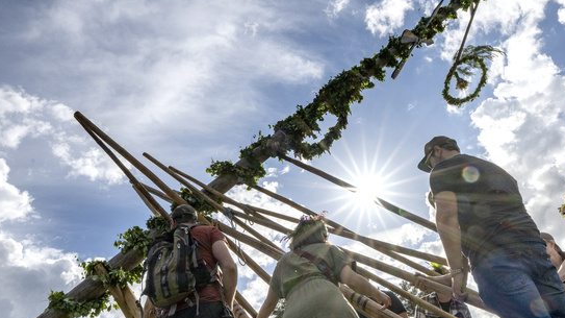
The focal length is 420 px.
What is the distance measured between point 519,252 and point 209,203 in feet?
13.3

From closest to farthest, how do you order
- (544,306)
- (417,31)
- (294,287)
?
(544,306), (294,287), (417,31)

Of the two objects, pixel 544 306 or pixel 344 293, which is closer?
pixel 544 306

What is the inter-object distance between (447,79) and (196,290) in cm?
492

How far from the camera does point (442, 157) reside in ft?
10.8

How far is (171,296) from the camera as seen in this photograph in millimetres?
2966

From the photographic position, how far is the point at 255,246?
4843 millimetres

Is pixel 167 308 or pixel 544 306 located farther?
pixel 167 308

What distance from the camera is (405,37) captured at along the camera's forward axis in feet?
19.6

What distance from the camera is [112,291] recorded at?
17.3 feet

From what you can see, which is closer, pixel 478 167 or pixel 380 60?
pixel 478 167

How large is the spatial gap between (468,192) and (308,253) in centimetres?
117

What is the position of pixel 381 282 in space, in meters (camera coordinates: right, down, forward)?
(1.03, 1.25, 4.29)

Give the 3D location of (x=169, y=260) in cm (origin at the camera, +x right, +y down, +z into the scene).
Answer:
(-81, 73, 313)

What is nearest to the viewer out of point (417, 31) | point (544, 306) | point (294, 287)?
point (544, 306)

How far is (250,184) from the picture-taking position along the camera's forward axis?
6102mm

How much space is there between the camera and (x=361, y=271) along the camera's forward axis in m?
4.13

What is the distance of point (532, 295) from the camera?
2.35 metres

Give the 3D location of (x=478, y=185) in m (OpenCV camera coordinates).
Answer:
(1.33, 0.18, 2.78)

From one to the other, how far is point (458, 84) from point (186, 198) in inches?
169

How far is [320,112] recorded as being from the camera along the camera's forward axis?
6.18m

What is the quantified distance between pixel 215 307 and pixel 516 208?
213 centimetres

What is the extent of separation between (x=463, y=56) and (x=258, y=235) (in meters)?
3.90
